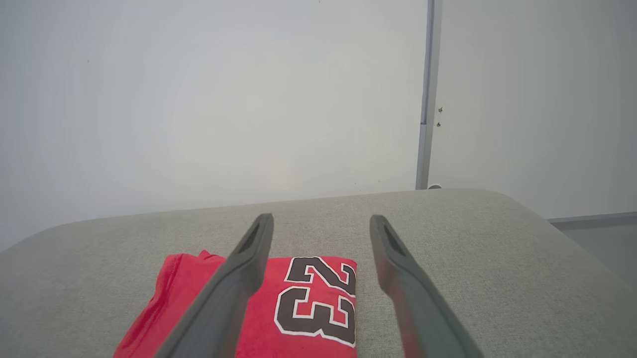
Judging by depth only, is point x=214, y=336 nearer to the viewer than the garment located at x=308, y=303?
yes
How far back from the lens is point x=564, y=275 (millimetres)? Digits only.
269
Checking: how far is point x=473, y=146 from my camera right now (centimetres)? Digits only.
65.2
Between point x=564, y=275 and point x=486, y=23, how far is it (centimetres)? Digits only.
53.5
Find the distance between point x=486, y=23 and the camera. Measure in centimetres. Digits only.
53.1
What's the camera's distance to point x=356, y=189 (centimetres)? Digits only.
68.7
